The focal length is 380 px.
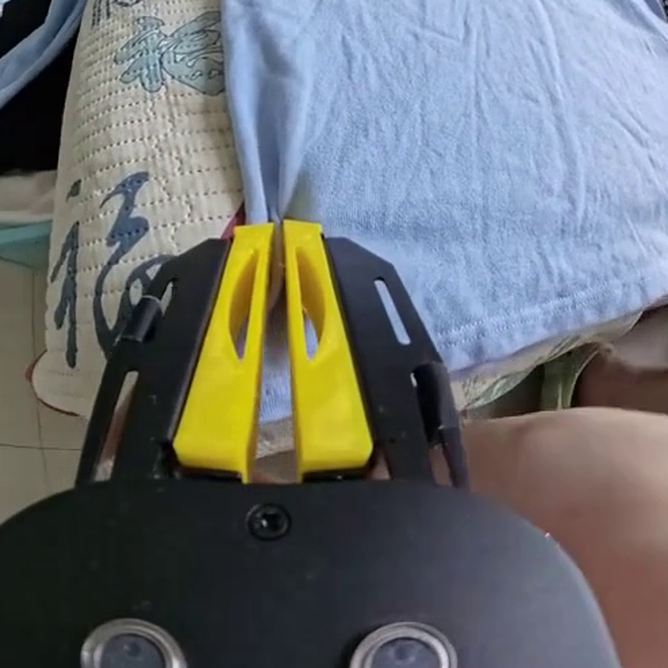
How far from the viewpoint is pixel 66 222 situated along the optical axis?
0.549ft

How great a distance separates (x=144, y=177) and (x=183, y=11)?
5.18 inches

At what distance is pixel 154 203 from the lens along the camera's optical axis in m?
0.16

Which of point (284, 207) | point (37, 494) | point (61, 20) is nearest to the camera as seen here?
point (284, 207)

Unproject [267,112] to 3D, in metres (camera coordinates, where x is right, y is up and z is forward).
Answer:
(-0.031, 0.106, 0.161)

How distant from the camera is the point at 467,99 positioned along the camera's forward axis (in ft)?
0.59

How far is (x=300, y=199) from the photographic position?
16.1 centimetres

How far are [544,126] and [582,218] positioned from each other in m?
0.06

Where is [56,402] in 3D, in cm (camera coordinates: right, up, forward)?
(-16.3, -5.2, 19.4)

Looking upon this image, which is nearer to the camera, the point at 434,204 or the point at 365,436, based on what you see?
the point at 365,436

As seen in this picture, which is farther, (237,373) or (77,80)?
(77,80)

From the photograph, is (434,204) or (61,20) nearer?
(434,204)

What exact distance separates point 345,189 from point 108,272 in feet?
0.38

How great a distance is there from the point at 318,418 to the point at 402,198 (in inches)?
4.93

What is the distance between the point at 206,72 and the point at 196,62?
1.0 cm

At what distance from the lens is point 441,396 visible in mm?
81

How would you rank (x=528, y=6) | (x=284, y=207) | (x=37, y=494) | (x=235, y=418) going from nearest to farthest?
(x=235, y=418), (x=284, y=207), (x=528, y=6), (x=37, y=494)

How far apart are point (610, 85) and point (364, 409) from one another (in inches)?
12.06

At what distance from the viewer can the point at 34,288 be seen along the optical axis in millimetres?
545

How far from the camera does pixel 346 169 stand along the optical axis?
16.3 cm

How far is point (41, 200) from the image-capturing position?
0.35 metres

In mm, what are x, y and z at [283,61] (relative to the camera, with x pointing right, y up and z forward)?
(-24, 140, 161)

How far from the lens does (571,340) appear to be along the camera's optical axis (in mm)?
201
